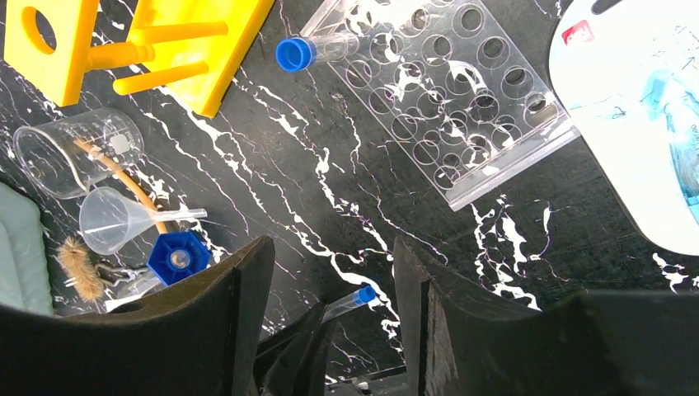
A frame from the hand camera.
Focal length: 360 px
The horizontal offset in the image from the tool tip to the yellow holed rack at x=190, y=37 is eight centimetres to the left.
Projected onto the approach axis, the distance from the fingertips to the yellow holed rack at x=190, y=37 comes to twelve centimetres.
